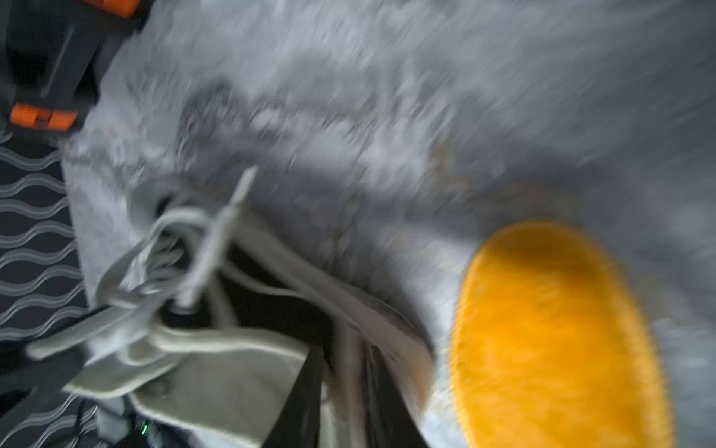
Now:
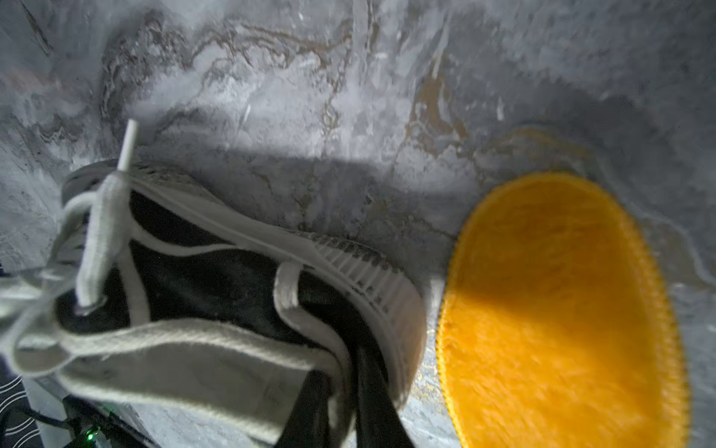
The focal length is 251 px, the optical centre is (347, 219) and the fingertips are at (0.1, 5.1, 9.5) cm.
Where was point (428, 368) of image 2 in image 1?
[444, 384]
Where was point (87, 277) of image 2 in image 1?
[192, 283]
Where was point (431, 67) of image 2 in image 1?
[439, 134]
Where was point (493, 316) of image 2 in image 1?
[498, 340]
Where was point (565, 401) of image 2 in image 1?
[564, 420]
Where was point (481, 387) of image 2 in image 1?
[490, 403]
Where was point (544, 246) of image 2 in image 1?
[539, 282]
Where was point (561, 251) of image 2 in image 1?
[554, 287]
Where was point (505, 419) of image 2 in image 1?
[513, 434]
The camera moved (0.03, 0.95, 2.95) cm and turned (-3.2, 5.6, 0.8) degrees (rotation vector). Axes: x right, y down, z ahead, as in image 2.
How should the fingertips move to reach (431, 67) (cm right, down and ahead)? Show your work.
Match in image 1: (439, 134)
Lens distortion: small
Corrected for the turn = (439, 134) rotated by (3.2, -5.6, -0.8) degrees = (412, 120)
Shift in y = 120 - 67 = 53 px
Pixels from centre = 120 - 219 = -99 px
Depth = (focal length × move down - pixels from centre × move ahead) / shift = (251 × 0.95 - (-99) × 2.95) / 53 = (238.45 - (-292.05)) / 53 = 530.5 / 53 = 10.0 cm
Right of the camera ≈ 3.4 cm
Down from the camera ≈ -5.7 cm
From the fingertips = (right, down, depth) - fingertips = (3.4, -5.7, 10.0) - (0.1, 5.1, 9.5) = (3.3, -10.8, 0.5) cm
Would the fingertips close on that exact spot? no
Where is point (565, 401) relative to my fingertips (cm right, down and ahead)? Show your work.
Match in image 1: (564, 420)
Lens distortion: small
Corrected for the turn = (564, 420) rotated by (3.2, -5.6, -0.8) degrees = (519, 382)
Shift in x = 519 - 565 = -46 px
Pixels from centre = 519 - 347 = 172 px
Depth = (focal length × move right - pixels from centre × move ahead) / shift = (251 × 0.03 - 172 × 2.95) / (-46) = (7.53 - 507.4) / (-46) = -499.87 / (-46) = 10.9 cm
Right of the camera ≈ 9.5 cm
Down from the camera ≈ 7.4 cm
From the fingertips = (right, down, depth) - fingertips = (9.5, 7.4, 10.9) - (0.1, 5.1, 9.5) = (9.4, 2.3, 1.4) cm
Would the fingertips close on that exact spot? no
